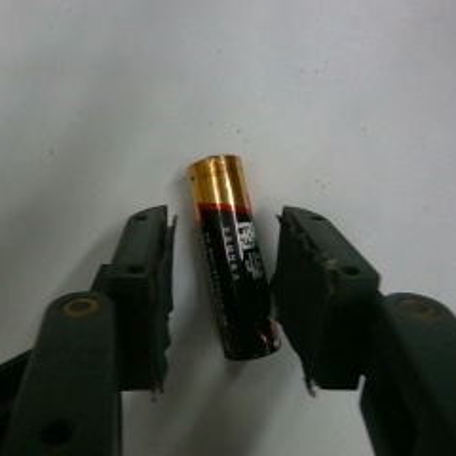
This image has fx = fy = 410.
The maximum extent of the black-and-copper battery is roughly five centimetres.
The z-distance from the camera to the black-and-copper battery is nine centimetres.
